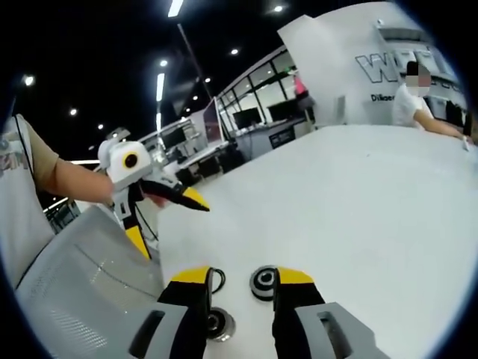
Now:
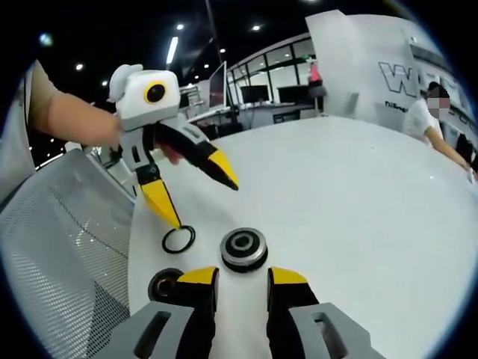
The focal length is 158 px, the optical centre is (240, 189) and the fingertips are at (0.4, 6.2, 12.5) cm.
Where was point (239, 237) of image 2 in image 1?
[264, 274]
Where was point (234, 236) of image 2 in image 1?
[259, 274]
